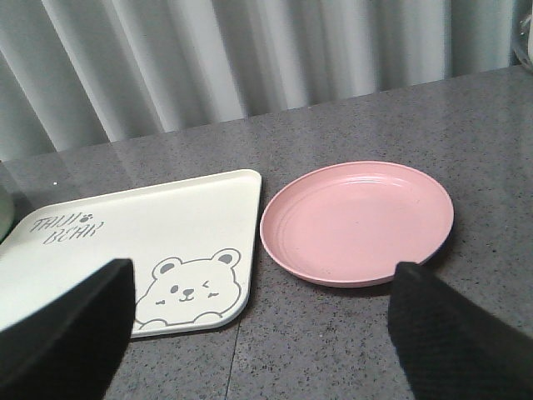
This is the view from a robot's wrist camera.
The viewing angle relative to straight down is 57°.
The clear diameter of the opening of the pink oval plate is 185 millimetres.
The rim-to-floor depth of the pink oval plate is 21 millimetres.
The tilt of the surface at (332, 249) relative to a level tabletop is 1°.
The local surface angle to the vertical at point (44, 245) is 89°.
